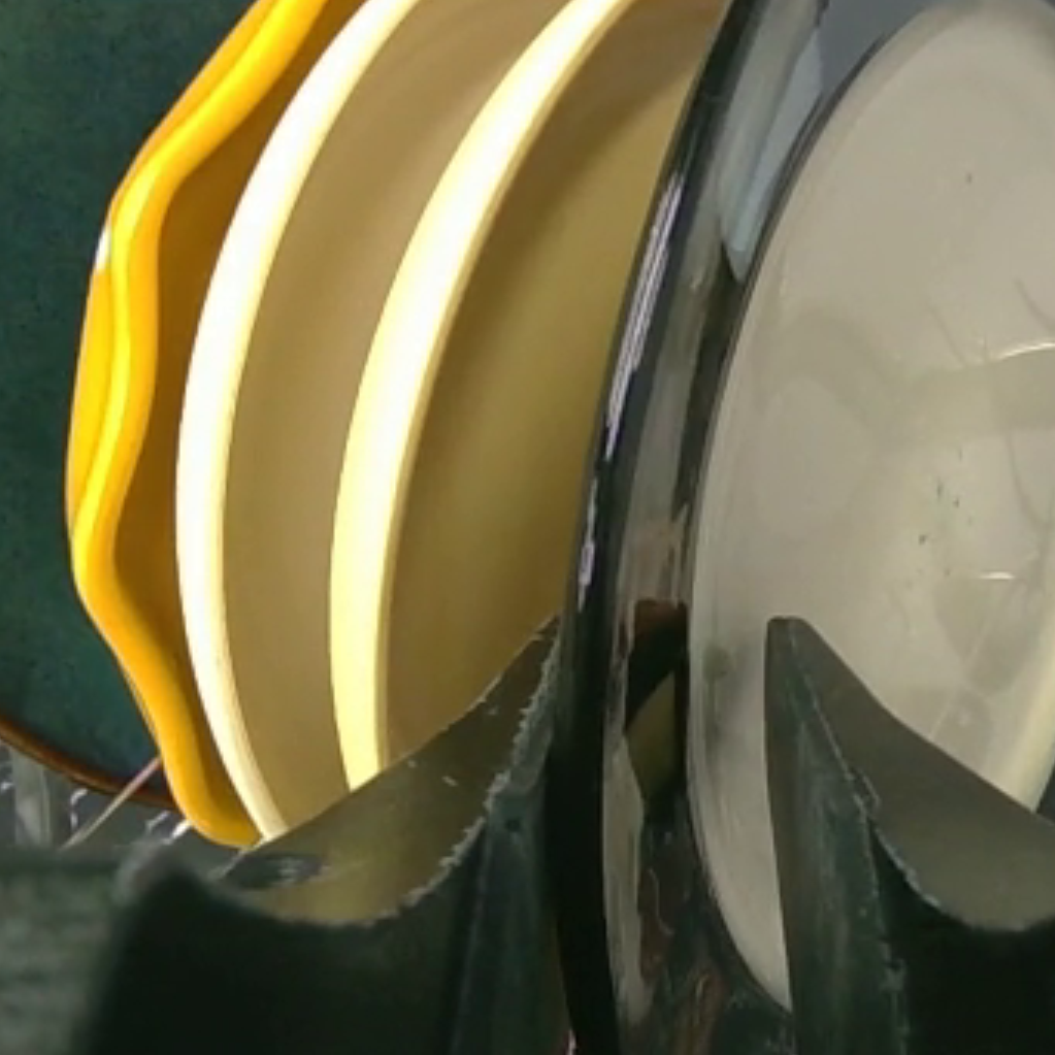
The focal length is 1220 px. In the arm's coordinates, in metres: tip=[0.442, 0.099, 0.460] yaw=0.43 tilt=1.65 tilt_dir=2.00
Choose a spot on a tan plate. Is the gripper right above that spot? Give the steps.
Tan plate: at (354, 162)
Spot straight below the gripper: (678, 644)
Offset right in the image ≈ -0.038 m
Offset up in the image ≈ 0.045 m
Image right, in the arm's axes = (cos(yaw), sin(yaw)) = (cos(0.43), sin(0.43)) = (0.909, 0.417)
Image up, in the arm's axes = (-sin(yaw), cos(yaw)) = (-0.417, 0.909)
Move = offset right * image right + offset up * image up = -0.038 * (0.909, 0.417) + 0.045 * (-0.417, 0.909) = (-0.053, 0.025) m
Target = tip + move = (0.442, 0.099) + (-0.053, 0.025) = (0.389, 0.124) m
Length of the move = sqrt((-0.053)^2 + 0.025^2) = 0.059 m
Lined up (within 0.02 m)? 0.059 >= 0.02, so no
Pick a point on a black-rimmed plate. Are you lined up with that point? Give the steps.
Black-rimmed plate: at (923, 397)
Spot straight below the gripper: (678, 644)
Offset right in the image ≈ 0.037 m
Offset up in the image ≈ 0.051 m
Image right, in the arm's axes = (cos(yaw), sin(yaw)) = (cos(0.43), sin(0.43)) = (0.909, 0.417)
Image up, in the arm's axes = (-sin(yaw), cos(yaw)) = (-0.417, 0.909)
Move = offset right * image right + offset up * image up = 0.037 * (0.909, 0.417) + 0.051 * (-0.417, 0.909) = (0.012, 0.062) m
Target = tip + move = (0.442, 0.099) + (0.012, 0.062) = (0.454, 0.161) m
Length of the move = sqrt(0.012^2 + 0.062^2) = 0.063 m
Lined up (within 0.02 m)? 0.063 >= 0.02, so no
